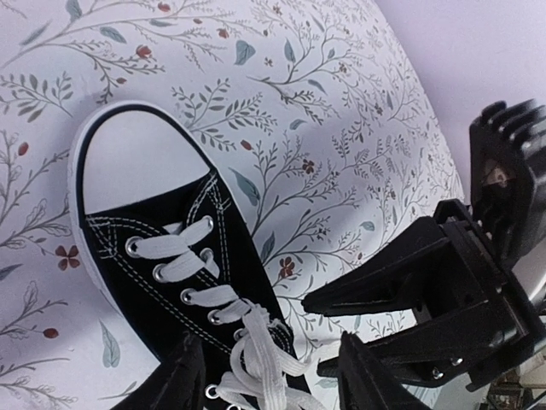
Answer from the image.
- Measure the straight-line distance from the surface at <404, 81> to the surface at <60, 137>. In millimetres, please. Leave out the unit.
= 513
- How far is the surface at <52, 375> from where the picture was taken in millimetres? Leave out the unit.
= 103
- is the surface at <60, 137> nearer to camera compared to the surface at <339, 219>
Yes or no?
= yes
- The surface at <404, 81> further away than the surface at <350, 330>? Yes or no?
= yes
